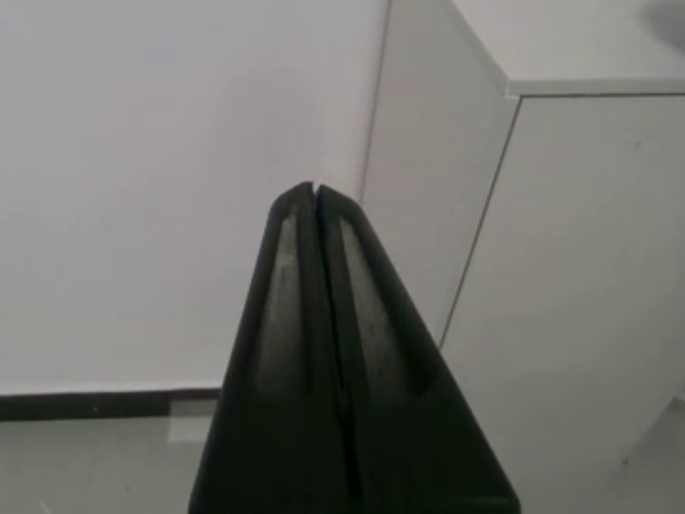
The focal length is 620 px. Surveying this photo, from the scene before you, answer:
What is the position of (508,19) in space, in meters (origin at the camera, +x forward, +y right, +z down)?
(0.467, 0.120, -0.173)

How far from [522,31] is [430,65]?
0.352ft

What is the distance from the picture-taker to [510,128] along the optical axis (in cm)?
41.9

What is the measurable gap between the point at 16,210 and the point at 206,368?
0.44 m

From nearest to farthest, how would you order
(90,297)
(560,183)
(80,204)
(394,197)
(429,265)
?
(560,183) < (429,265) < (394,197) < (80,204) < (90,297)

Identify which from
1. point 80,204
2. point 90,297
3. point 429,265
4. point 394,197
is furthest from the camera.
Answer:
point 90,297

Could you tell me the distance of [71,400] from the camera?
1.07 metres

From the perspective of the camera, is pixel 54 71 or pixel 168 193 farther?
pixel 168 193

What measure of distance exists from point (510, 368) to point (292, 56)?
0.40m

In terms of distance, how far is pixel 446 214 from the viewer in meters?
0.53

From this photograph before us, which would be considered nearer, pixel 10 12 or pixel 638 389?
pixel 10 12

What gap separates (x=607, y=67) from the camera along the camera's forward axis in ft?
1.38

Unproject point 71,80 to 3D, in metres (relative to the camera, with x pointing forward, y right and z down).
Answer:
(0.670, -0.308, -0.200)

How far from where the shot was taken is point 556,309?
56.9 centimetres

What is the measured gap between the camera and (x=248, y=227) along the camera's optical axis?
86.1 cm

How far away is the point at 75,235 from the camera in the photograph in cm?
82.4

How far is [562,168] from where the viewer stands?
0.45m

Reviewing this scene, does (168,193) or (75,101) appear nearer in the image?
(75,101)

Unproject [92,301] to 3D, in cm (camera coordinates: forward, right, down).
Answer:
(92.4, -38.5, 6.9)

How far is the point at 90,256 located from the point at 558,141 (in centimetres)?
66.2

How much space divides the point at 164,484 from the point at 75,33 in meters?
0.77

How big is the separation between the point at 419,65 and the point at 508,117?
18.5cm

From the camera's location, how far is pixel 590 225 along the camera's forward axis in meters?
0.50
